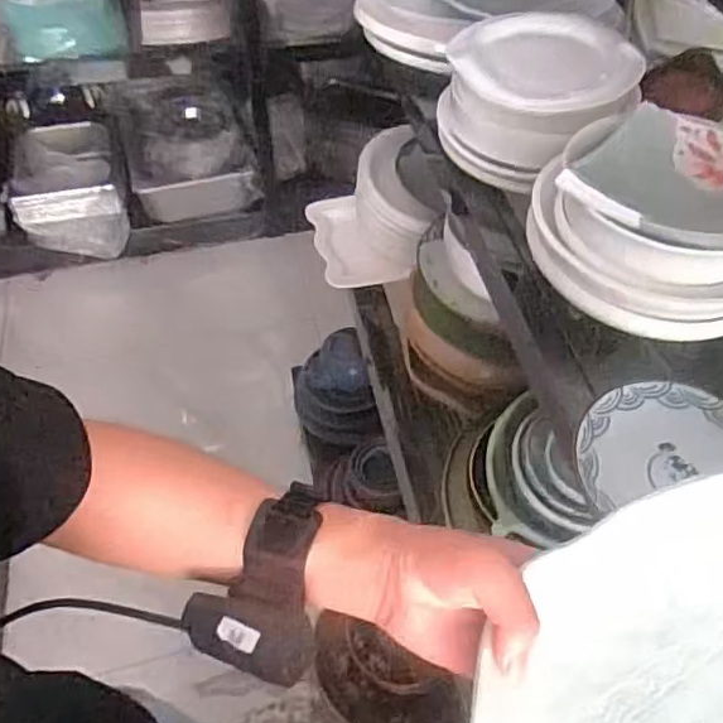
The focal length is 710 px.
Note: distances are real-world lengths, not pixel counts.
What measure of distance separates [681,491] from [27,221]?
211.1 centimetres

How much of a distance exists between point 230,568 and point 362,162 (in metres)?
0.96

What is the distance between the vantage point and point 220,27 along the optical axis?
5.656 ft

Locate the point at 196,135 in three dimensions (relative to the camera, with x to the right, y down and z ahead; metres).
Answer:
(-0.485, -0.674, 2.135)

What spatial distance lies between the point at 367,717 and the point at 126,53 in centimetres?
164.2

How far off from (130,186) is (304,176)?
527 millimetres

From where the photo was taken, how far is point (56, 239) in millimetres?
2122

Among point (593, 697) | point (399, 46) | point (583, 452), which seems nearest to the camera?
point (593, 697)

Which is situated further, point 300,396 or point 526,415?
point 300,396

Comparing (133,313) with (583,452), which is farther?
(133,313)

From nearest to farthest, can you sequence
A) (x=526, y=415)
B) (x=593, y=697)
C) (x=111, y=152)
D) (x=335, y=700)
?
(x=593, y=697)
(x=526, y=415)
(x=335, y=700)
(x=111, y=152)

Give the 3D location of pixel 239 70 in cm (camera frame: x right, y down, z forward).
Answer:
(-34.1, -82.7, 201.7)

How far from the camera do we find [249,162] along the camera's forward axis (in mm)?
2171

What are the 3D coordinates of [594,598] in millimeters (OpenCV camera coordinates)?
(113, 114, 336)

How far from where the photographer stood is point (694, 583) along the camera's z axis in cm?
32.8

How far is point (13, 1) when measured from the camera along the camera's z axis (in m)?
1.77

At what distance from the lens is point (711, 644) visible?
0.33m

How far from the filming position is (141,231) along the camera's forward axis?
7.339 ft

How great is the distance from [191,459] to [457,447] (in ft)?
2.01

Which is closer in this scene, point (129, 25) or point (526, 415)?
point (526, 415)

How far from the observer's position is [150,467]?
1.379 feet

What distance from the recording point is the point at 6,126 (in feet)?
8.26

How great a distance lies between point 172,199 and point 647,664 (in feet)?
6.90
